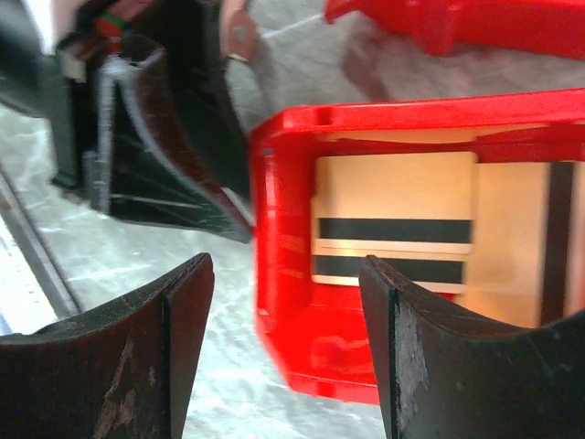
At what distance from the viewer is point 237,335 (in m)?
0.255

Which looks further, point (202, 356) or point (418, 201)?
point (418, 201)

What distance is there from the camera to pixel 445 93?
0.194 meters

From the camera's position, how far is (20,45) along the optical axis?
133 millimetres

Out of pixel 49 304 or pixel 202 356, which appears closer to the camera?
pixel 202 356

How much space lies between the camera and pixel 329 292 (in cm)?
22.2

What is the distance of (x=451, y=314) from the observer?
0.263 feet

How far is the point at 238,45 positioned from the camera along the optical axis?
19.3cm

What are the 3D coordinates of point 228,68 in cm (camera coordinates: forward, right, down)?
(23.4, -4.6, -9.7)

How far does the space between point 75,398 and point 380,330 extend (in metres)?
0.069

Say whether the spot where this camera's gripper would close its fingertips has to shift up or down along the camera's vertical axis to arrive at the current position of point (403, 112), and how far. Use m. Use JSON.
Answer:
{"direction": "up", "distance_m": 0.054}

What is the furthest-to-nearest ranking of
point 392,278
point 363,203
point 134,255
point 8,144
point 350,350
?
1. point 8,144
2. point 134,255
3. point 363,203
4. point 350,350
5. point 392,278

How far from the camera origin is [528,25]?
14.0 cm

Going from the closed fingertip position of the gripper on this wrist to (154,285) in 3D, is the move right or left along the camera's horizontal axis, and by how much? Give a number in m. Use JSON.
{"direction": "left", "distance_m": 0.040}

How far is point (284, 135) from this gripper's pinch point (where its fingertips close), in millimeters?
52

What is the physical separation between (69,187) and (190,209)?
5.5 cm

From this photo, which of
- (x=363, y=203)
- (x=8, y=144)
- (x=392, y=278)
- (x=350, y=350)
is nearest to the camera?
(x=392, y=278)

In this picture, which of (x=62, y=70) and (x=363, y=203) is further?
(x=363, y=203)

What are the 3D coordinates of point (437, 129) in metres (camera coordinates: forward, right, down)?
(0.126, 0.048, -0.031)

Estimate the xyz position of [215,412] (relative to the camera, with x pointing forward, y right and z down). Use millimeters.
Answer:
(270, -64, 148)

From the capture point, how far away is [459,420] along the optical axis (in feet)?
0.189

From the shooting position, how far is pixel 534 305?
0.182m

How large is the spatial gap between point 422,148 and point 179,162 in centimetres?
12.3

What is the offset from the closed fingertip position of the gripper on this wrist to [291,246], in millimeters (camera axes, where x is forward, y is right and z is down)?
(50, -2, 0)

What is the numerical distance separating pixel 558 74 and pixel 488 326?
0.553ft

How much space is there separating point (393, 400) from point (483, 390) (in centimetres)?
4.0

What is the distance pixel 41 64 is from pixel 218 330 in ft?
0.642
